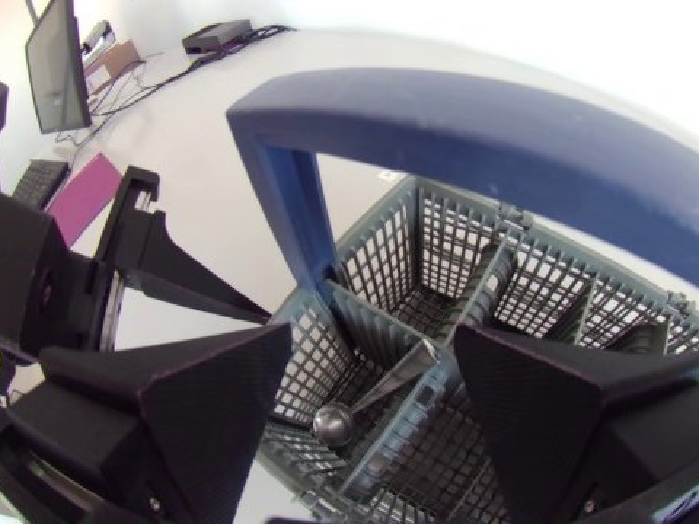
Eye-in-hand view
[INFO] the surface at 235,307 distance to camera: 153 mm
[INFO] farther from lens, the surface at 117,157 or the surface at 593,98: the surface at 117,157
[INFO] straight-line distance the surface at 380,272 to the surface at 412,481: 134 mm
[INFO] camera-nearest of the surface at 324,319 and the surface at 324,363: the surface at 324,319
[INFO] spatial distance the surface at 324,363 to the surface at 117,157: 600 mm
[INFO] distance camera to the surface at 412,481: 172 mm
